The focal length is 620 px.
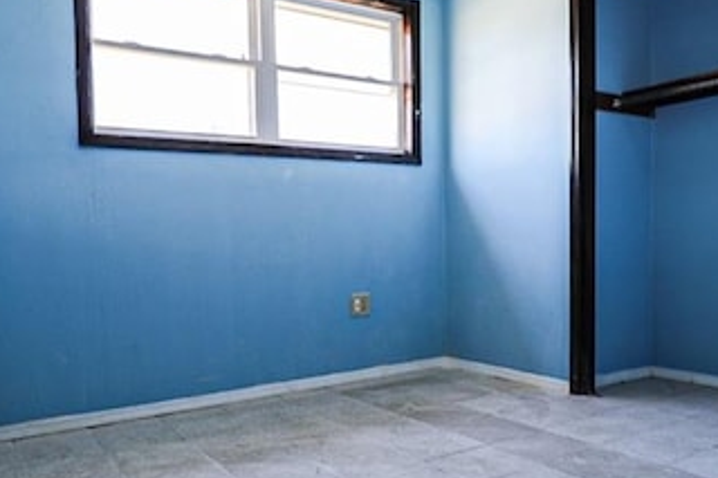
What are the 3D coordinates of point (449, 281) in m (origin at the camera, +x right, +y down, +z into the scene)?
(0.61, 0.29, 4.04)

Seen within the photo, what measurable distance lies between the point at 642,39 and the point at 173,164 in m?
2.77

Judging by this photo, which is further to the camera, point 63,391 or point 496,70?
point 496,70

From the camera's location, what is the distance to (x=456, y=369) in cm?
395

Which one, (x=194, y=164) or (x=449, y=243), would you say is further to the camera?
(x=449, y=243)

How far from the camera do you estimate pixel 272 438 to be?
105 inches

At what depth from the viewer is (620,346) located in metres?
3.49

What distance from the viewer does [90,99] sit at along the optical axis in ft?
10.0

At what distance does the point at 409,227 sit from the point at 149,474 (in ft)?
7.05

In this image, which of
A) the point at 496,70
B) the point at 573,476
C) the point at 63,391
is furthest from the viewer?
the point at 496,70

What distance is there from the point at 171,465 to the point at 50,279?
1.09 m

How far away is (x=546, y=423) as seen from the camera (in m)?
2.71

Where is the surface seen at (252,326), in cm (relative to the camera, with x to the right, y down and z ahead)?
(-55, 48, 339)

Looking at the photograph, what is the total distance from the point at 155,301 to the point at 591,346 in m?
2.23

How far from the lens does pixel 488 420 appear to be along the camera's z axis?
2789 mm

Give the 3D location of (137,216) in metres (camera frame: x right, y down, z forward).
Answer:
(-1.04, -0.10, 3.13)

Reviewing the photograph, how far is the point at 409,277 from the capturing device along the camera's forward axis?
12.8ft

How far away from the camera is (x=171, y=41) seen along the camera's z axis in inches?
130

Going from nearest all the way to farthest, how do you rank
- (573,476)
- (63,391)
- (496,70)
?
(573,476) → (63,391) → (496,70)

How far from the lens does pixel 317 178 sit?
3.61m

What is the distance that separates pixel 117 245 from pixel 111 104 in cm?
68

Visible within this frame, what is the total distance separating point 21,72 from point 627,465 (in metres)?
2.97

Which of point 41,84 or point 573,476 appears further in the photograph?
point 41,84
